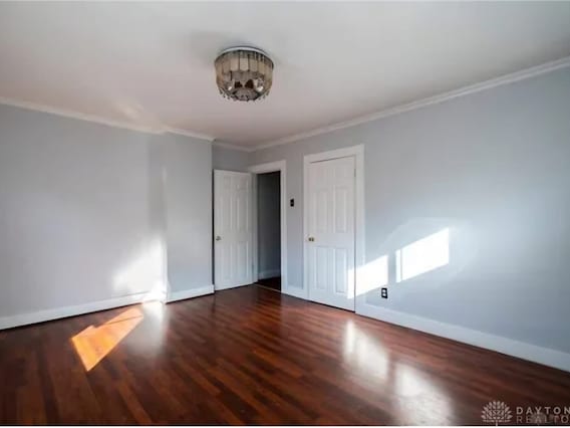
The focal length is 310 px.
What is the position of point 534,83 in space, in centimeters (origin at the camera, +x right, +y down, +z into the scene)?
(215, -112, 275)

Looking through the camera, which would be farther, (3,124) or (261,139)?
(261,139)

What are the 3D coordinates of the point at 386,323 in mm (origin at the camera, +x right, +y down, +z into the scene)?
(1183, 1271, 3638)

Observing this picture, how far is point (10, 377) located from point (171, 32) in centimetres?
285

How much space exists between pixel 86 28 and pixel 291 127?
2.73m

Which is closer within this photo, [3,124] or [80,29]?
[80,29]

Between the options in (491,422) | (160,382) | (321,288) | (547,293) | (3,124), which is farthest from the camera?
(321,288)

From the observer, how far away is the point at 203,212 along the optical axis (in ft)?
15.7

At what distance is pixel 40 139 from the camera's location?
11.3 ft

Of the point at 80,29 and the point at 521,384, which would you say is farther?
the point at 521,384

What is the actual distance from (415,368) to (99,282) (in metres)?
3.75

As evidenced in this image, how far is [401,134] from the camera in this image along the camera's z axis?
3.60 meters

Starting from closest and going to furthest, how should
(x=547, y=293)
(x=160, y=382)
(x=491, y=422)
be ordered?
(x=491, y=422) < (x=160, y=382) < (x=547, y=293)

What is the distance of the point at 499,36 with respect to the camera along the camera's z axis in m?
2.22

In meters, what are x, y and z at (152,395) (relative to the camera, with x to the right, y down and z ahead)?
(-0.92, 1.25, 2.08)

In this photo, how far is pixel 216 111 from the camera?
3619 mm

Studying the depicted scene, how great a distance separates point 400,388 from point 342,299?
6.32ft

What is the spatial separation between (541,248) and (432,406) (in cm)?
168

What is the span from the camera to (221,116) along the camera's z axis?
3.81 m

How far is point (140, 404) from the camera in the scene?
6.50ft

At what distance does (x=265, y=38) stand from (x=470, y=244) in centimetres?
264

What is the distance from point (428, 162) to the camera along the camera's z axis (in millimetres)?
3380

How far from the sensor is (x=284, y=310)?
4035mm
